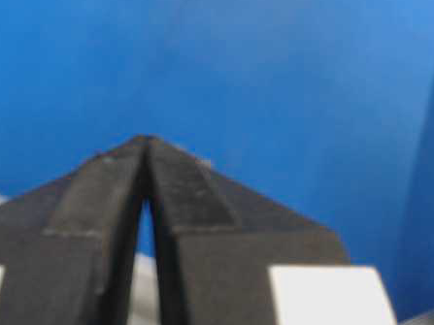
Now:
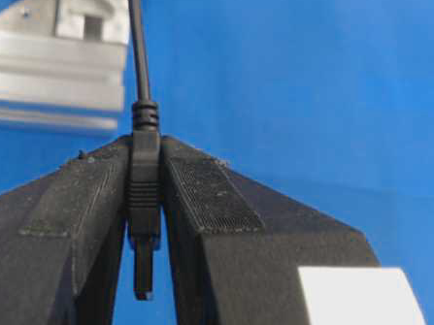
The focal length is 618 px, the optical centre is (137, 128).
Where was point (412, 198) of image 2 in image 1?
out of view
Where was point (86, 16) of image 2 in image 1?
out of view
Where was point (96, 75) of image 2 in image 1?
out of view
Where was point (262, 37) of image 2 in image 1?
out of view
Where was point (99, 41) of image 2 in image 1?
out of view
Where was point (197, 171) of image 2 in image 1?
on the gripper
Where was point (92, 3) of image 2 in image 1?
out of view
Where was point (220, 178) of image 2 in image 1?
on the gripper
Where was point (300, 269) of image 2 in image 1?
on the gripper
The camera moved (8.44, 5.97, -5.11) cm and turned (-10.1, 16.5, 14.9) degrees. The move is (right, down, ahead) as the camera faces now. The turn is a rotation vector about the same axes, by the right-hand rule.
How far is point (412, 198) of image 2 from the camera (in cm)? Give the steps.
Same point in image 1: out of view, so can't triangulate
Estimated depth: about 27.4 cm
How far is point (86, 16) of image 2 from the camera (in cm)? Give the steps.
Same point in image 1: out of view, so can't triangulate
Estimated depth: about 24.3 cm
